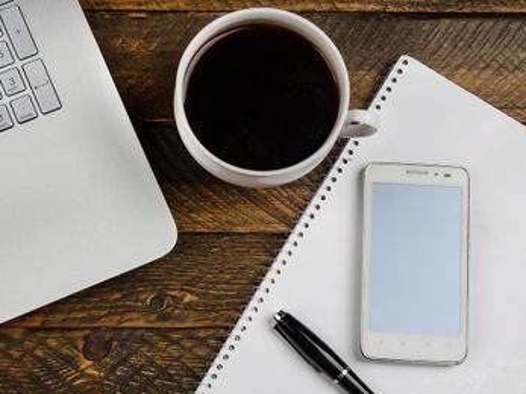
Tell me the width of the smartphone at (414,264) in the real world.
2.6 inches
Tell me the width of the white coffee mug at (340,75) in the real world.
4.2 inches
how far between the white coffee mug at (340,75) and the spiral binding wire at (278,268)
5.5 inches
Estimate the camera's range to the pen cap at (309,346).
34.4 inches
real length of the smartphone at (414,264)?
4.9 inches
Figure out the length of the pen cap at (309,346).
2.2 inches
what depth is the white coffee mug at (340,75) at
32.2 inches
